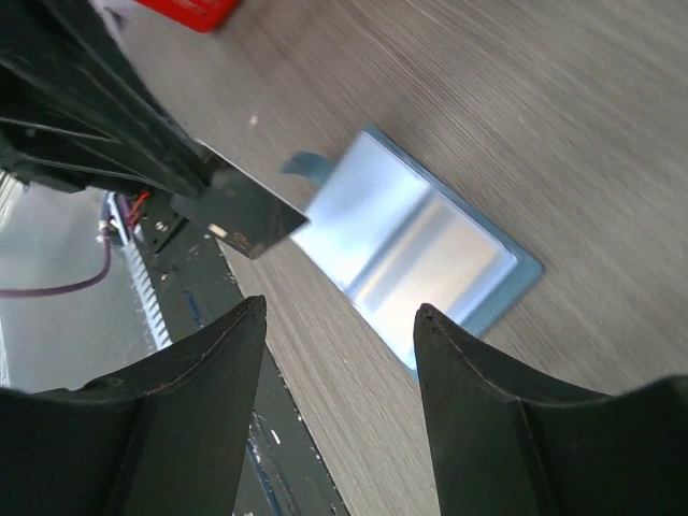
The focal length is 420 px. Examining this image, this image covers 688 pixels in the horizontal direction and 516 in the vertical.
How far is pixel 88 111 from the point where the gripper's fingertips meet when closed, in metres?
0.116

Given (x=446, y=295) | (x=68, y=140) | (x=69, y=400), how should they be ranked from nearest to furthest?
(x=69, y=400)
(x=68, y=140)
(x=446, y=295)

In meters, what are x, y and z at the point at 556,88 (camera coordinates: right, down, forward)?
(0.124, -0.099, 0.245)

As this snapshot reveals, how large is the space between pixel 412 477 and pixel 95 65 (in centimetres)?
27.3

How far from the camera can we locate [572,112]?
0.239 m

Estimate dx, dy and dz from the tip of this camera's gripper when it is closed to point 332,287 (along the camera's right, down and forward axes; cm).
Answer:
(-0.7, 0.5, 16.9)

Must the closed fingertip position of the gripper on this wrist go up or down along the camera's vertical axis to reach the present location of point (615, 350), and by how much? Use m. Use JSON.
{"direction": "down", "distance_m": 0.030}

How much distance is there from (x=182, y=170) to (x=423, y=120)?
17.8 centimetres

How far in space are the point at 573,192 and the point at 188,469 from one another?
233 millimetres

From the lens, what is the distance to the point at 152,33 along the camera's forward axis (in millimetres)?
519

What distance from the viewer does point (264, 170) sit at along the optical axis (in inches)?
14.74

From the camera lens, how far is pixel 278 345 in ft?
1.117

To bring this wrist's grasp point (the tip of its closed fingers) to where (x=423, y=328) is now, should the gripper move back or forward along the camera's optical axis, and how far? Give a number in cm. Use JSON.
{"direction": "back", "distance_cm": 2.1}

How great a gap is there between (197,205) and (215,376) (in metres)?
0.128

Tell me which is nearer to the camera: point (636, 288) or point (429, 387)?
point (429, 387)

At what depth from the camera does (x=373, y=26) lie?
0.327 meters

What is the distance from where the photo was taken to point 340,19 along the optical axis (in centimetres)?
34.7

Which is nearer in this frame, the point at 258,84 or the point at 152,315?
the point at 258,84

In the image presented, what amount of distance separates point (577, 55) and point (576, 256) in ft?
0.385

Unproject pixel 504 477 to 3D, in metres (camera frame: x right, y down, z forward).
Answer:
(0.025, 0.035, 0.067)

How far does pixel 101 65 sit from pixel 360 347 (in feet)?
0.728

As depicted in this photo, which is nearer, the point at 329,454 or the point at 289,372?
the point at 329,454

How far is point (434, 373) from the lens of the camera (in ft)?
0.370

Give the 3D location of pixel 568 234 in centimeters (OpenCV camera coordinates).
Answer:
(12.3, -1.3, 23.2)

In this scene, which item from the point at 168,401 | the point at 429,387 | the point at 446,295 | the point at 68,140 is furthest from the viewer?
the point at 446,295

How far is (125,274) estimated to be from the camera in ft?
1.564

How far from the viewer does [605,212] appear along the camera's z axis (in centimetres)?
22.3
